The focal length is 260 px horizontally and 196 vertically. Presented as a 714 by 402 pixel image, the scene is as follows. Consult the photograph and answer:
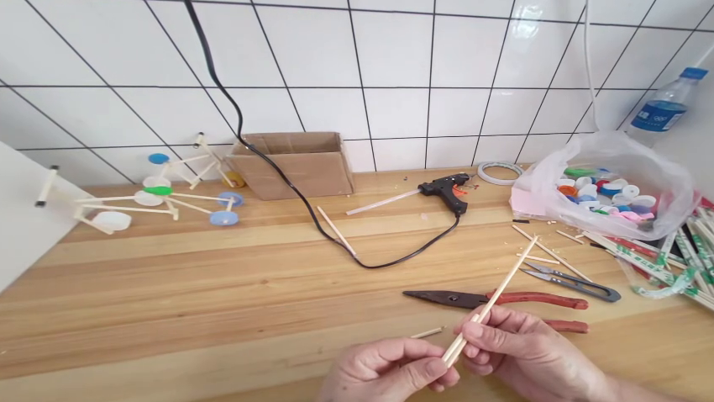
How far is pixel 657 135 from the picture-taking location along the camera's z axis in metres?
0.36

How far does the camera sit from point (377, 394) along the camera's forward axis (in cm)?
15.2

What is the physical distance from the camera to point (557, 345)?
14.0 centimetres

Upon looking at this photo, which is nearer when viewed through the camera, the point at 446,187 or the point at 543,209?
the point at 543,209

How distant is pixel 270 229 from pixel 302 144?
183 mm

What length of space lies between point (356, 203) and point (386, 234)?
0.10 metres

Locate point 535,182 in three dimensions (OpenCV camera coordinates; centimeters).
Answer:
(25.8, -4.1, 34.0)

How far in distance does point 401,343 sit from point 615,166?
1.871 feet

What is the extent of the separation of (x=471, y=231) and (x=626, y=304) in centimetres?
22.4

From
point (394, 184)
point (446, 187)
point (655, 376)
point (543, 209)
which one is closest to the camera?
point (655, 376)

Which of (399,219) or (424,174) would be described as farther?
(424,174)

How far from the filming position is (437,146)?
1.605 ft

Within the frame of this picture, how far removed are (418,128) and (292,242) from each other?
31.4cm

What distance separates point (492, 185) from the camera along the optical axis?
44.9cm

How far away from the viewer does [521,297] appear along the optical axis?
0.780 feet

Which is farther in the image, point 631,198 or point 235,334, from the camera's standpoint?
point 631,198

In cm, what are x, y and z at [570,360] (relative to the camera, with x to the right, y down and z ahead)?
(14.3, 14.5, 13.2)

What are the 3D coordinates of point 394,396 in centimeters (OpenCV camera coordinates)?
(2.2, 16.9, 15.3)

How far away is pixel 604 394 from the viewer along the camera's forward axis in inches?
4.60

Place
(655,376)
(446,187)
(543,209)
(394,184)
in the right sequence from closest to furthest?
(655,376)
(543,209)
(446,187)
(394,184)

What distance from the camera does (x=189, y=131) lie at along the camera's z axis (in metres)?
0.51

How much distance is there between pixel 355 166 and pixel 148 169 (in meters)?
0.33

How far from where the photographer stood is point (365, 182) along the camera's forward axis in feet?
1.68
